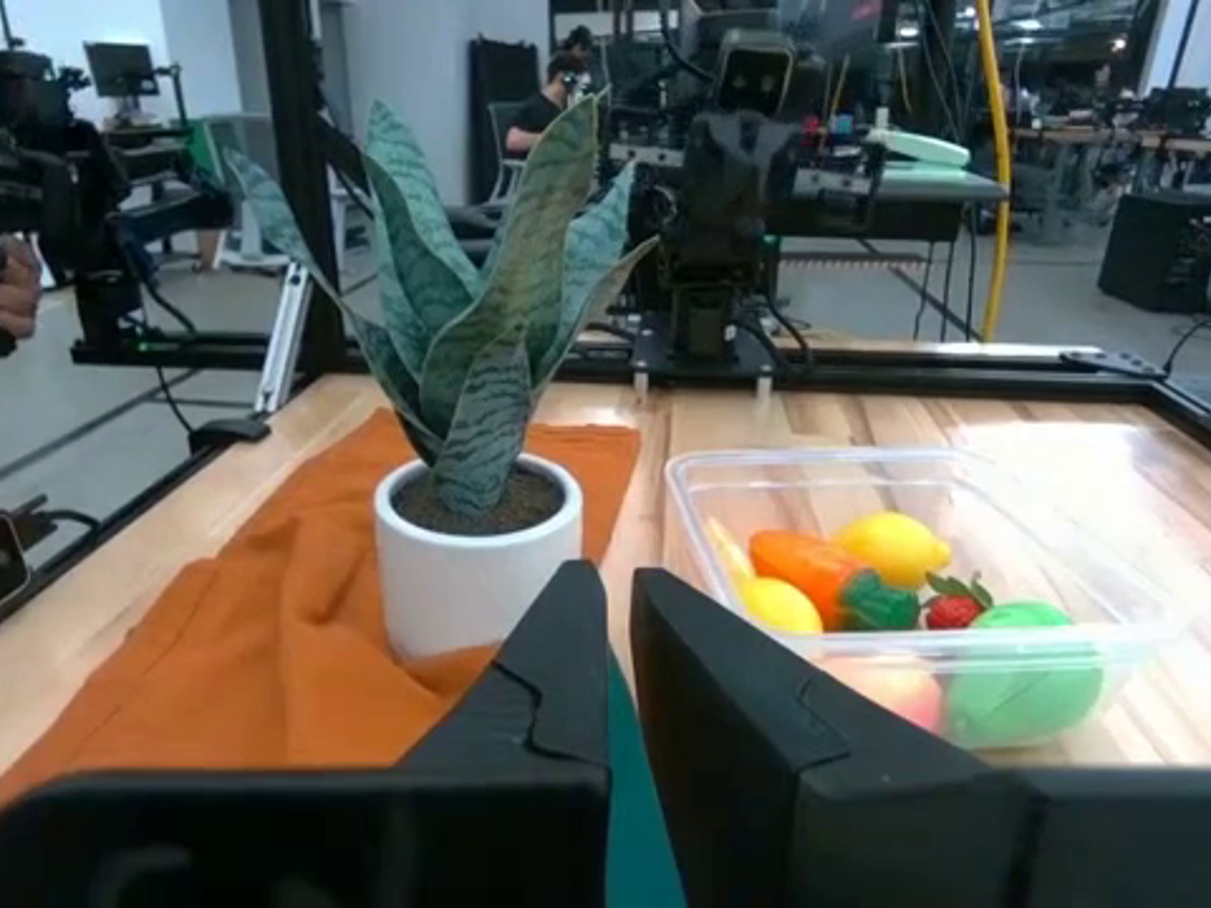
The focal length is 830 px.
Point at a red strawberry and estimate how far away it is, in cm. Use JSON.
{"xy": [962, 601], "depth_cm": 35.7}
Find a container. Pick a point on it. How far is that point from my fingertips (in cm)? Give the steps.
Where the fingertips would meet: pixel (600, 602), depth ≈ 10.9 cm
Container: pixel (1000, 689), depth ≈ 28.6 cm
Ahead = object depth − fingertip depth = 28.6 − 10.9 = 17.7 cm
Right of the fingertips ≈ 15.7 cm
Down from the fingertips ≈ 6.1 cm
Straight-line distance = √(ahead² + right² + down²) = √(17.7² + 15.7² + 6.1²) = 24.4 cm
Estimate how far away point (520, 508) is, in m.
0.372
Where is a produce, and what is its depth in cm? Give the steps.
Pixel: (889, 541)
Opposite edges: (861, 519), (929, 571)
Size in the image = √((929 − 861)² + (571 − 519)²) = 86 px
True size ≈ 3.9 cm
Distance from the camera = focal length × true size ÷ size in the image = 830 × 3.9 ÷ 86 = 37.6 cm
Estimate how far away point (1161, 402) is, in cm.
65.9
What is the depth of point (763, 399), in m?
0.707
